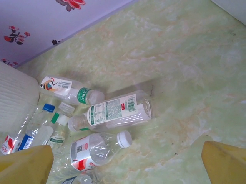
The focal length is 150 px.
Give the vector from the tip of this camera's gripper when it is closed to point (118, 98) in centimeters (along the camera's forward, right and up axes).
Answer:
(19.7, -1.3, 2.4)

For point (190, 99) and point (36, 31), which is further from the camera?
point (36, 31)

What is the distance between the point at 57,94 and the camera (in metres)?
0.394

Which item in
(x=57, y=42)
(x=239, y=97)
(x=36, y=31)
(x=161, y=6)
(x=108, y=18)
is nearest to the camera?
(x=239, y=97)

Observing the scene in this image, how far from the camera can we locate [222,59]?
28.1 centimetres

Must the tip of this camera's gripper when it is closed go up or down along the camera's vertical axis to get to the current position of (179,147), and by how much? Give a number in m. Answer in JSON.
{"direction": "down", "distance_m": 0.063}

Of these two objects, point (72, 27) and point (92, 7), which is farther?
point (72, 27)

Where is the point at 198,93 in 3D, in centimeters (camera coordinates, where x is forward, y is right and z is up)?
(28.3, 14.1, -0.1)

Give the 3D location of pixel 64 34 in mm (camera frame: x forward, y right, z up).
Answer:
(601, -241, 233)

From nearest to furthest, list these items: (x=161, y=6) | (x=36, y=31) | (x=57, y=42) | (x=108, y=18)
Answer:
(x=161, y=6)
(x=108, y=18)
(x=36, y=31)
(x=57, y=42)

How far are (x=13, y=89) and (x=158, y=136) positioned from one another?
45.2 centimetres

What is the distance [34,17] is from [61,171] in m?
0.516

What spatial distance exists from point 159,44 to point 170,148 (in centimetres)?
23.6

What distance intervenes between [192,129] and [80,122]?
234 mm

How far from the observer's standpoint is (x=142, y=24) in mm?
411

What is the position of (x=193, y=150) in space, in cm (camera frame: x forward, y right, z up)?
(25.6, 12.0, -10.1)

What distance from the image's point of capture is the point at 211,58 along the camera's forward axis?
29.2 centimetres

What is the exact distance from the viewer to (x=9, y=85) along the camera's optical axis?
0.451 meters

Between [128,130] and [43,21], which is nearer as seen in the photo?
[128,130]

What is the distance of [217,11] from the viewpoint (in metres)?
0.318

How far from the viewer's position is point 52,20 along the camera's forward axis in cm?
54.0

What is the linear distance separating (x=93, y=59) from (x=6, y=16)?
14.21 inches

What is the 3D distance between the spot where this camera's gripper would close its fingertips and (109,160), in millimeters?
232

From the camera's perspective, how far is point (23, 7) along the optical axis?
0.491m

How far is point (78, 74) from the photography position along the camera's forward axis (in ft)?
1.553

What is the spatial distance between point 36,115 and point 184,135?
432 millimetres

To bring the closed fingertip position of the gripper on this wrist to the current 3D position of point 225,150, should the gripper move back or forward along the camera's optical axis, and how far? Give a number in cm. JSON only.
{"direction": "back", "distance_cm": 1.7}
